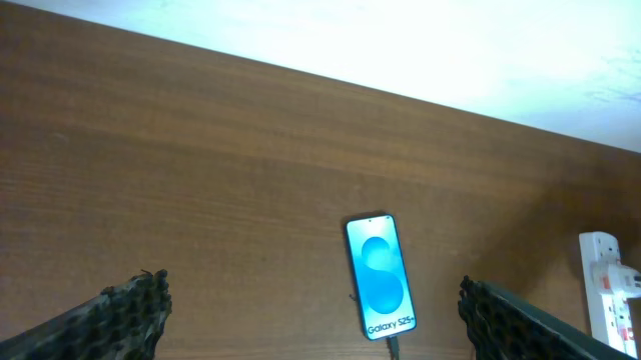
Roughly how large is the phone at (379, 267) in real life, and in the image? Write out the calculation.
True size ~ 15.9 cm
Endpoints: (370, 217), (391, 335)
Apparent size = sqrt((391 - 370)**2 + (335 - 217)**2) = 120 px
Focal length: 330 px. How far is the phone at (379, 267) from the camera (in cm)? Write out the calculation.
Depth = focal length * true size / apparent size = 330 * 15.9 / 120 = 43.7 cm
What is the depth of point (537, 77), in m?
0.474
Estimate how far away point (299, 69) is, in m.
0.501
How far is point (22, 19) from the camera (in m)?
0.406
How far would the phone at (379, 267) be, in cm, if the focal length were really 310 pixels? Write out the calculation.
Depth = focal length * true size / apparent size = 310 * 15.9 / 120 = 41.1 cm
